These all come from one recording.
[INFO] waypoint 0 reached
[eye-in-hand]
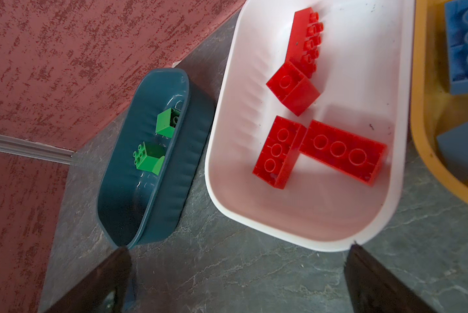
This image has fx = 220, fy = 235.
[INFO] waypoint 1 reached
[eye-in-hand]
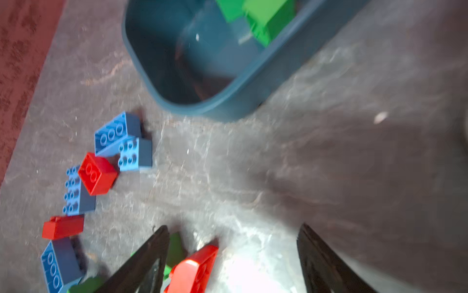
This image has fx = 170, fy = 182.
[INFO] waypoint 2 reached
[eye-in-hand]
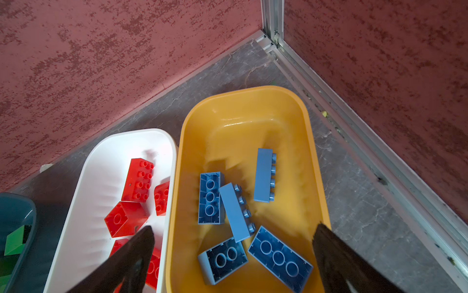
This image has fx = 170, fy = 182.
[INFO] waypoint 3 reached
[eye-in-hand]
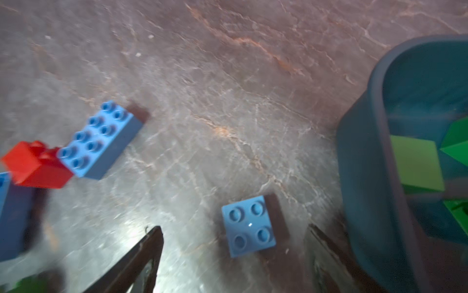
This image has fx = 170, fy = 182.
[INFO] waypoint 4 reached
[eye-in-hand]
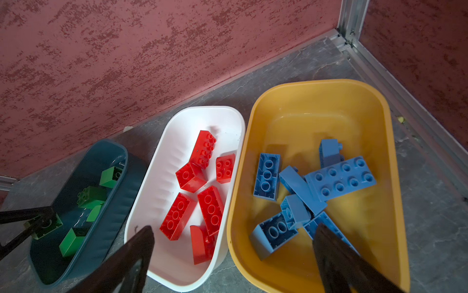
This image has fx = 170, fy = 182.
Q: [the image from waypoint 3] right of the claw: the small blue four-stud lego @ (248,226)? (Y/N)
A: Y
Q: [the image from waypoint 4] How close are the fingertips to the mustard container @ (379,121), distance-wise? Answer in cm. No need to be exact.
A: 21
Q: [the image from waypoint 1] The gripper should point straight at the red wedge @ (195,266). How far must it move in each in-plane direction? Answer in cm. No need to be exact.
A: left 3, then down 5
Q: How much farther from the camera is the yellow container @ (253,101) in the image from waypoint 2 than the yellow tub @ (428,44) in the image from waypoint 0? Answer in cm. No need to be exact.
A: 9
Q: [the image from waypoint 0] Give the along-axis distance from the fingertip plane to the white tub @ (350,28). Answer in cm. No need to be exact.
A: 19
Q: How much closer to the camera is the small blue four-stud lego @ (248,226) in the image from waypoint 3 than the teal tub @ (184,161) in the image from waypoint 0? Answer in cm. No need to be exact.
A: 18
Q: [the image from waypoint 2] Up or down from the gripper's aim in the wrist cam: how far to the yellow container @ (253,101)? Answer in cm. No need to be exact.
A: up 3
